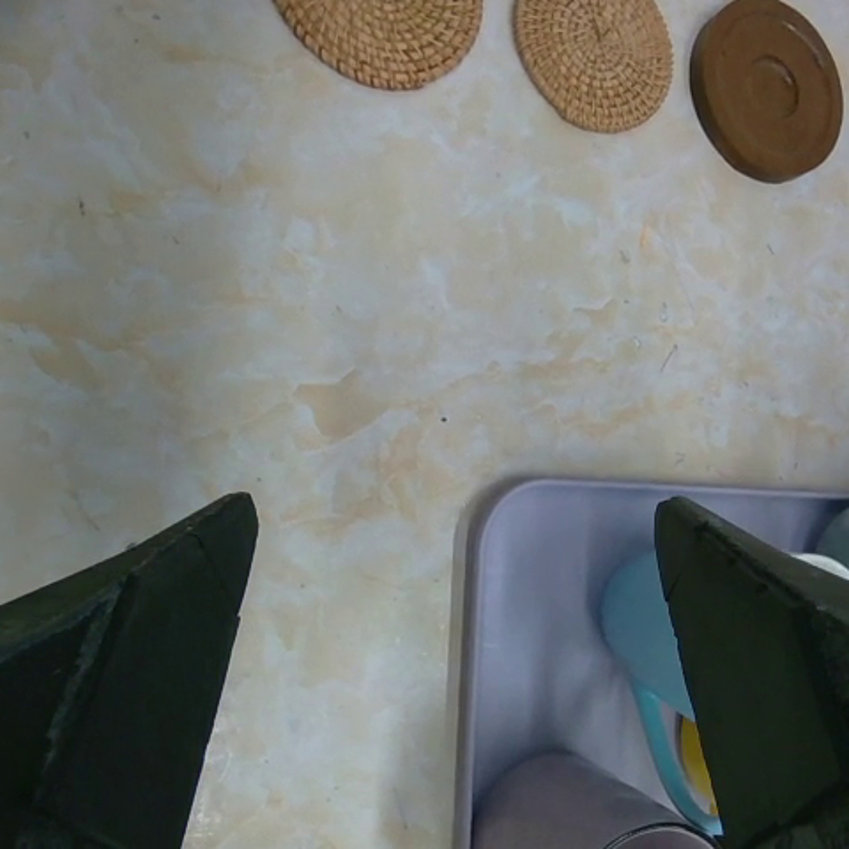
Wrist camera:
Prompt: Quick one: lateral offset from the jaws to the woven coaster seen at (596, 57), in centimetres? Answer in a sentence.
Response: Lining my fingers up with the woven coaster seen at (596, 57) takes a sideways move of 7.5 cm right.

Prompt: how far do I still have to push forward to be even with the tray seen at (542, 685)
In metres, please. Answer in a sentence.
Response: Ignoring sideways offset, the tray seen at (542, 685) is ahead of the fingertips along the gripper's pointing direction by 0.040 m.

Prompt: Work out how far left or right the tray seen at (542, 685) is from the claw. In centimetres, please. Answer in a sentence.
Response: The lateral offset of the tray seen at (542, 685) from the gripper fingertips is 4.4 cm right.

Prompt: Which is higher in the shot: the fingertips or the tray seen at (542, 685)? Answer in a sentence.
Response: In the shot, the fingertips appear higher than the tray seen at (542, 685).

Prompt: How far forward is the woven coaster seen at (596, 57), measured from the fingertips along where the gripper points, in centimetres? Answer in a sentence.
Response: Ignoring sideways offset, the woven coaster seen at (596, 57) is ahead of the fingertips along the gripper's pointing direction by 31.1 cm.

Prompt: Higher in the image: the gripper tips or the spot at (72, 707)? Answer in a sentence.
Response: In the image, the gripper tips appear higher than the spot at (72, 707).

